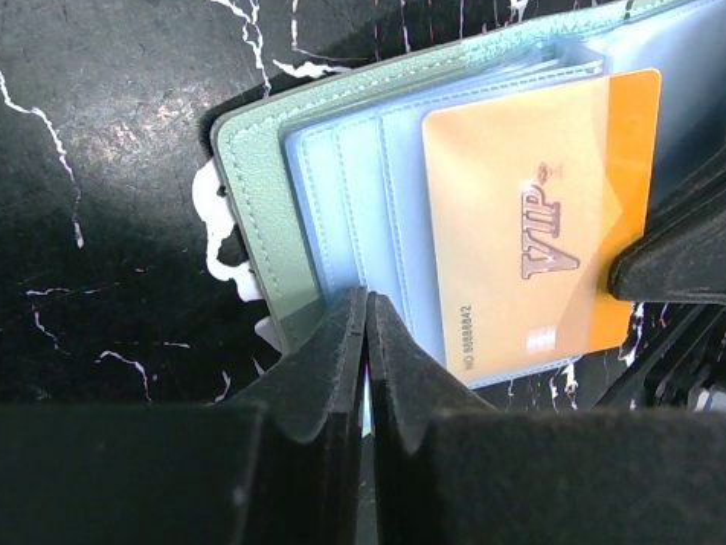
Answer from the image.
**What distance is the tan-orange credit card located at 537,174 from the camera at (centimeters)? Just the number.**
14.0

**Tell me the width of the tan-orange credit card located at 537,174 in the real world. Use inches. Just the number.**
2.1

